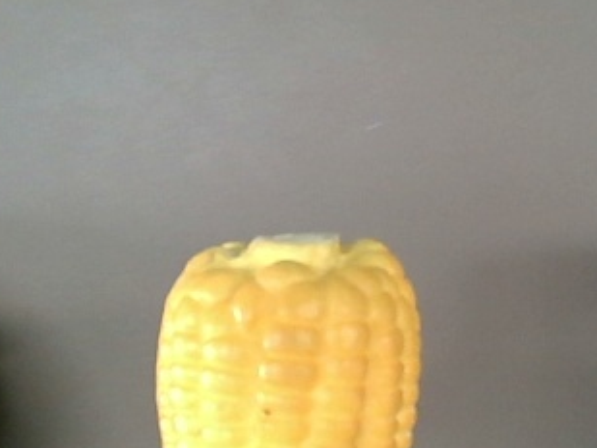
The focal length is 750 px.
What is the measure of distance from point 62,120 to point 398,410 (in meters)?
0.349

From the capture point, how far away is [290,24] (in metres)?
0.403

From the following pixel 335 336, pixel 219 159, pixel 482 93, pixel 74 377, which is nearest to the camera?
pixel 335 336

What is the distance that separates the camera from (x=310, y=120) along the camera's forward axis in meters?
0.407

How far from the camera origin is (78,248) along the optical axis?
1.444 feet

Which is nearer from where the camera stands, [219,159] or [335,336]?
[335,336]

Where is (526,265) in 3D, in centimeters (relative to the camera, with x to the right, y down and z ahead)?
(12.2, 2.2, 39.4)

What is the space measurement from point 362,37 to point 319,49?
23 mm

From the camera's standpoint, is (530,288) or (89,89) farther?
(89,89)

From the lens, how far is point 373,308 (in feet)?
0.417

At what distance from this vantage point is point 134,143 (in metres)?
0.427

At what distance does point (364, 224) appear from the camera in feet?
1.338

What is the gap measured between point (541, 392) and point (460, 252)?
90 millimetres

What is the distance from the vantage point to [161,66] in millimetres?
419

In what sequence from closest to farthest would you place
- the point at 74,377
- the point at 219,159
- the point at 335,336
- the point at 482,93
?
the point at 335,336 < the point at 482,93 < the point at 219,159 < the point at 74,377

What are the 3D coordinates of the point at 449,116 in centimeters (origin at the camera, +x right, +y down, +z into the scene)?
(8.0, -5.7, 39.3)

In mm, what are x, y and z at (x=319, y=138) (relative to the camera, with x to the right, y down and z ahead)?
(12, -46, 407)

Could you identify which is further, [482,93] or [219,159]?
[219,159]

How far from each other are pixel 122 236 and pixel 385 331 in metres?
0.328

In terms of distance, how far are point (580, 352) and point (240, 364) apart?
318mm

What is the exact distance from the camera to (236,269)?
130 mm

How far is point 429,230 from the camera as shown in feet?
1.316

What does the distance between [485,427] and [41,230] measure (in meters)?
0.278
